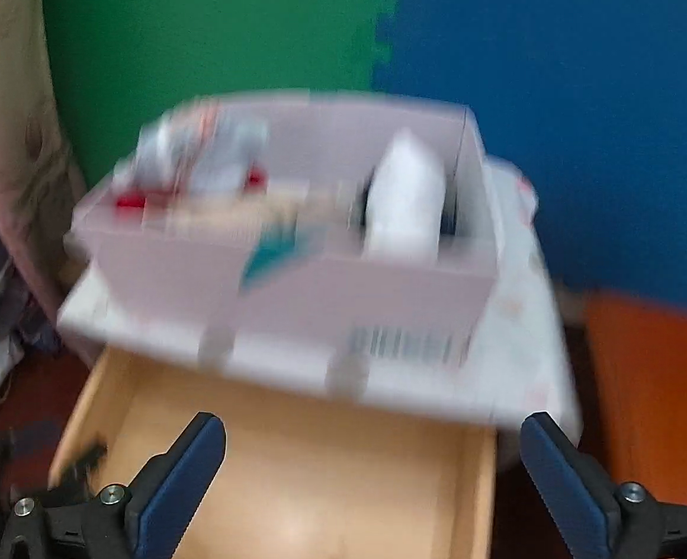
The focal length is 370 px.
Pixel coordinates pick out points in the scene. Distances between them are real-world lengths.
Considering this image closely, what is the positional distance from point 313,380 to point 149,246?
0.149 metres

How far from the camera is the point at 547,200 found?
52.1 cm

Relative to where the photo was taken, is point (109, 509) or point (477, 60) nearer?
point (109, 509)

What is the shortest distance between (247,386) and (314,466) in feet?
0.404

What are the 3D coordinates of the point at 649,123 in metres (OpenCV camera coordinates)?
(0.452, -0.254, 0.368)

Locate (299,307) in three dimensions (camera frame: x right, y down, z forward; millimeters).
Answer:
(-28, 18, 237)

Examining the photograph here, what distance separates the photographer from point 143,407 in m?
0.377

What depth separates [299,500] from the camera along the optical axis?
12.38 inches

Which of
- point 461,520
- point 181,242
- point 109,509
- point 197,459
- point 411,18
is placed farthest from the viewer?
point 411,18

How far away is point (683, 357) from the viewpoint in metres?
0.235

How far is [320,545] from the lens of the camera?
0.282 metres

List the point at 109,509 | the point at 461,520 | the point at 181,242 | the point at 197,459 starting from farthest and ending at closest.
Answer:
the point at 461,520
the point at 181,242
the point at 197,459
the point at 109,509

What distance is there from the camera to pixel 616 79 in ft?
1.151

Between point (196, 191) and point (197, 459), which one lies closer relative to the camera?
point (197, 459)

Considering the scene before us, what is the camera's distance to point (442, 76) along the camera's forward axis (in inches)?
17.37

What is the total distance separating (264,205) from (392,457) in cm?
27.6

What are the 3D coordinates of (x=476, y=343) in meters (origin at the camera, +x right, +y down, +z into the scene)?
(0.107, 0.051, 0.278)

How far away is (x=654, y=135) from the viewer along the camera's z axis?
0.377m

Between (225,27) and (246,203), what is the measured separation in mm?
406

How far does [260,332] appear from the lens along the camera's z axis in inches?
10.60

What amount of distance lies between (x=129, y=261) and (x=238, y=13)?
43.1 cm

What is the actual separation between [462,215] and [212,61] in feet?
1.557
